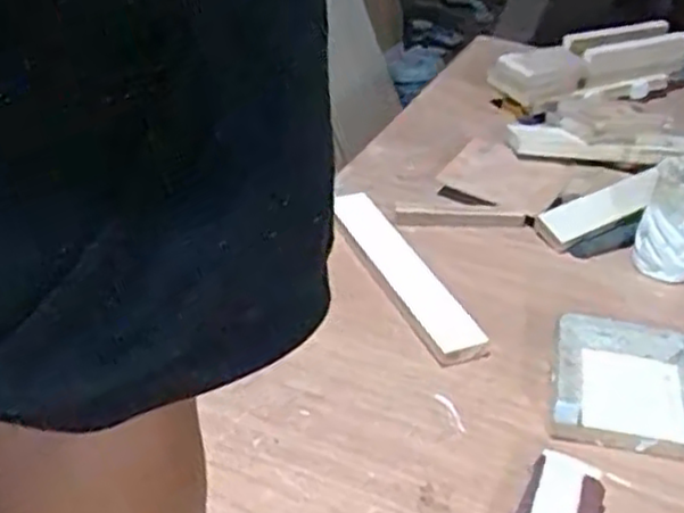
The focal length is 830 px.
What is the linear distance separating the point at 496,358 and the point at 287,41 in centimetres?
52.5

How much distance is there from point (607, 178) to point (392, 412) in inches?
17.73

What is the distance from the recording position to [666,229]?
0.803m

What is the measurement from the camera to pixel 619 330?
0.698m

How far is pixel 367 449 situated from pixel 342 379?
0.253ft

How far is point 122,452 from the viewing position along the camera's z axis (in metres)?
0.280

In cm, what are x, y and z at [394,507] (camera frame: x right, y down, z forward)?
(3.7, 17.7, 58.1)

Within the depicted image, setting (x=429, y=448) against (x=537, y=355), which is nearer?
(x=429, y=448)

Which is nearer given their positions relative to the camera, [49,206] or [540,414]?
[49,206]

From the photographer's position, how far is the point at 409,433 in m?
0.641

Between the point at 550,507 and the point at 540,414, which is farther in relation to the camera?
the point at 540,414

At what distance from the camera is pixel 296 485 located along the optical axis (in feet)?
1.966

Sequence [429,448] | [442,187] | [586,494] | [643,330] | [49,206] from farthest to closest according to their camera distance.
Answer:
1. [442,187]
2. [643,330]
3. [429,448]
4. [586,494]
5. [49,206]

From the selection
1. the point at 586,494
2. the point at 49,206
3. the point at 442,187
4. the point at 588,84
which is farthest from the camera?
the point at 588,84

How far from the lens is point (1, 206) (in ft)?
0.918

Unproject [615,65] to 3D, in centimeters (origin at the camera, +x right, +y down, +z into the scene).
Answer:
(36.4, -25.5, 108.6)

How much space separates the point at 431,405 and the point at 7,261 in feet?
1.454

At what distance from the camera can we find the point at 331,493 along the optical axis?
0.594 metres

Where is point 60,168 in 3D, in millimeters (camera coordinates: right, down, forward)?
(-91, -28, 276)

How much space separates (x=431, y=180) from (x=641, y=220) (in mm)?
253

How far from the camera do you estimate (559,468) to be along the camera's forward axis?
58.4 cm

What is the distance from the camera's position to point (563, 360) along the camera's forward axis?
0.654m

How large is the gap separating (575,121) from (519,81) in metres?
0.107
